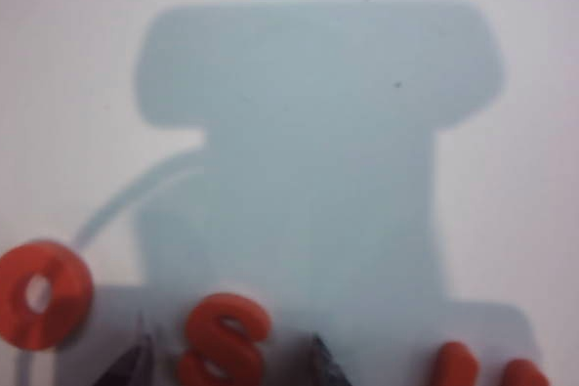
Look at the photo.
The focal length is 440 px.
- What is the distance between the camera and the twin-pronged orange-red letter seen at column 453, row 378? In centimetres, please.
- Roughly 9.7 centimeters
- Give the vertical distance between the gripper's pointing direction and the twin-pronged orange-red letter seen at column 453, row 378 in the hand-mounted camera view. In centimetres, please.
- Down by 0.7 centimeters
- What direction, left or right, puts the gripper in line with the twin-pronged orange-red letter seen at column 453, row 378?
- Right
